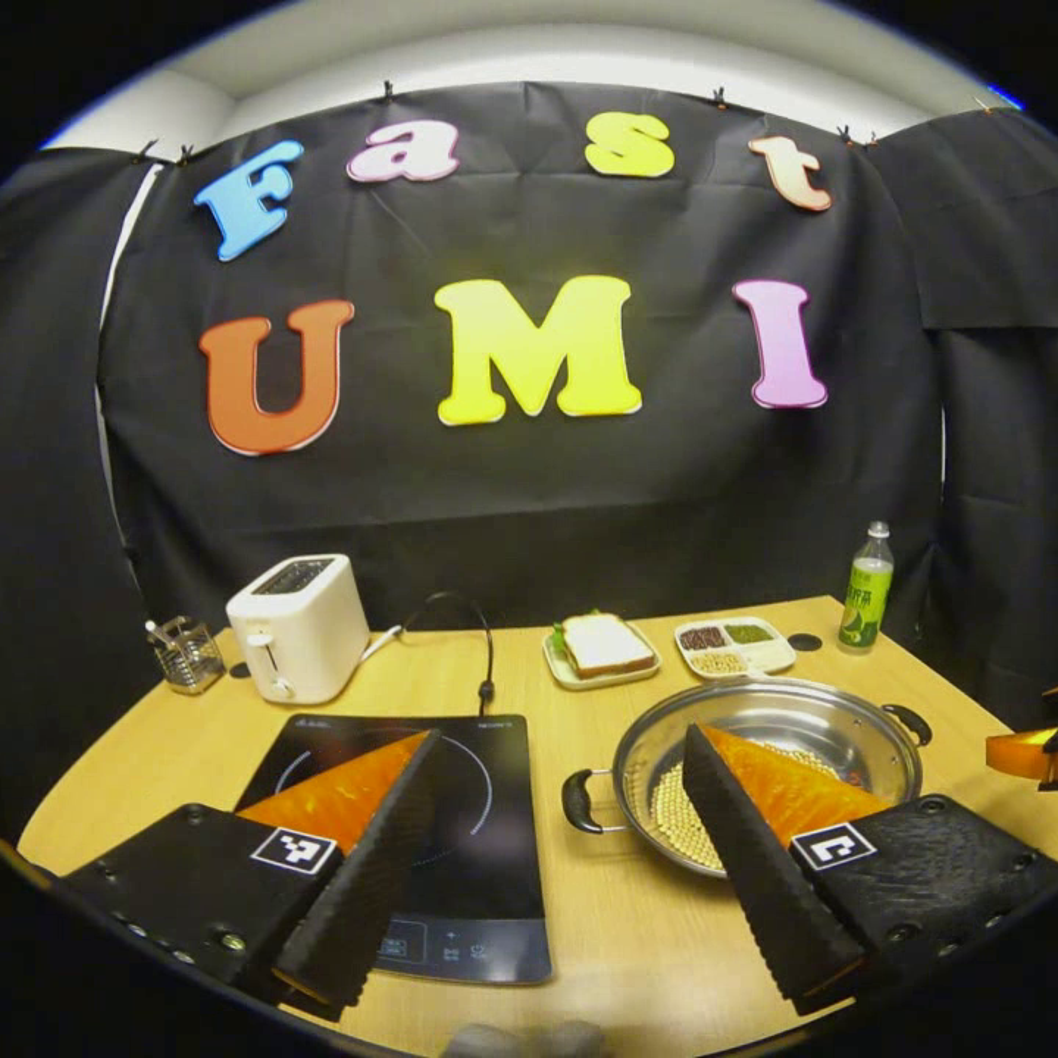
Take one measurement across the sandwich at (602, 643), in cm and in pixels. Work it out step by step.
Physical span ≈ 10.4 cm
Endpoints: (564, 650), (641, 637)
Span in the image = √((641 - 564)² + (650 - 637)²) = 78 px
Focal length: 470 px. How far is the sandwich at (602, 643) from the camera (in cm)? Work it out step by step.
Distance = focal length · physical span / span in the image = 470 · 10.4 / 78 = 62.7 cm
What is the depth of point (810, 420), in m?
0.798
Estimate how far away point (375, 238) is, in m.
0.636
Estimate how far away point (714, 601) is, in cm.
86.7
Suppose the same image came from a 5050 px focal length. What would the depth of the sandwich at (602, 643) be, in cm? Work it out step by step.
Distance = focal length · physical span / span in the image = 5050 · 10.4 / 78 = 673.3 cm
